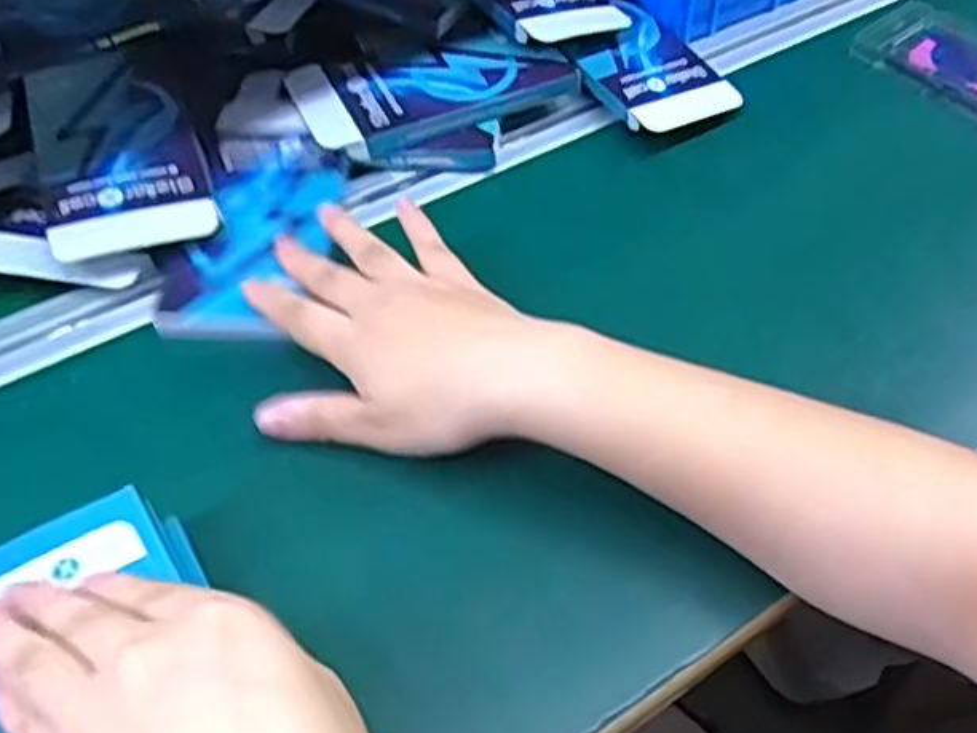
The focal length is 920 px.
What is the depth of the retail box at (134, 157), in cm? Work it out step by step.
Edges: (99, 55), (136, 252)
Physical size ≈ 10.5 cm
Size in the image = √((136 - 99)² + (252 - 55)²) = 200 px
Distance = focal length × physical size / size in the image = 920 × 10.5 / 200 = 48.3 cm
